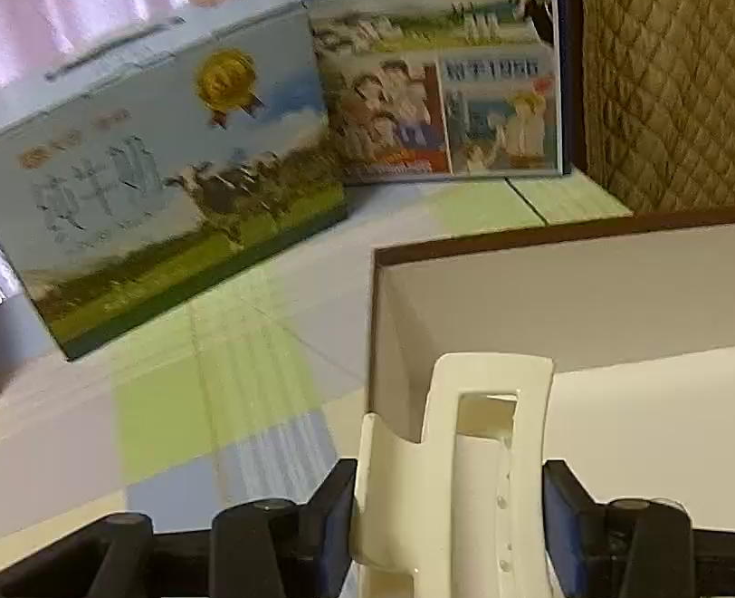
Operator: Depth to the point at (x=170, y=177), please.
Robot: 48.8 cm.
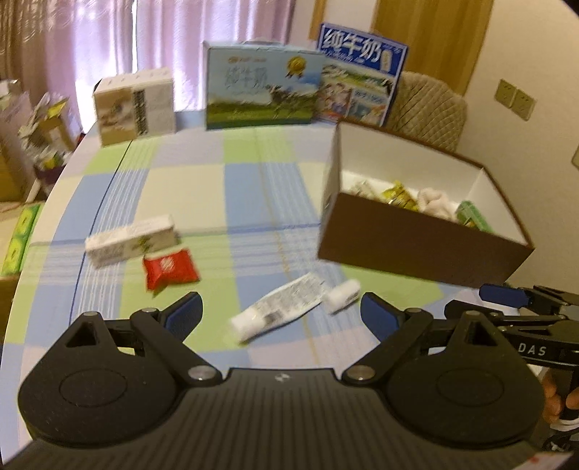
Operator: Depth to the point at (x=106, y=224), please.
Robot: 35.8 cm.
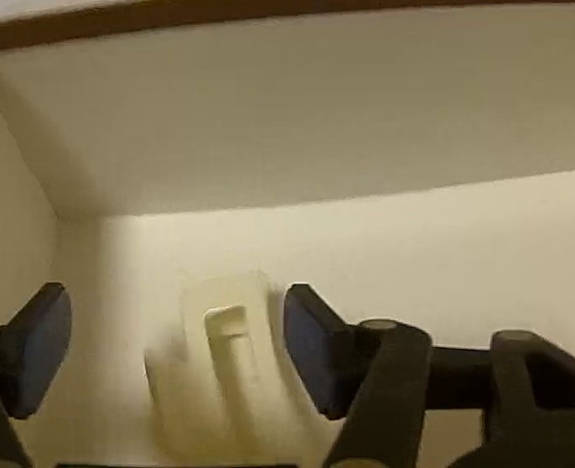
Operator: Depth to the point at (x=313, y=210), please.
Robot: 27.5 cm.
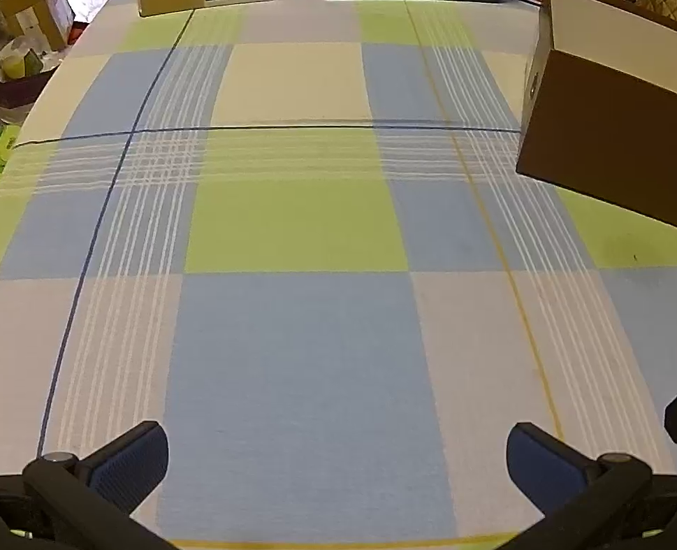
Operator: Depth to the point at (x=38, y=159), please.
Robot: 41.4 cm.
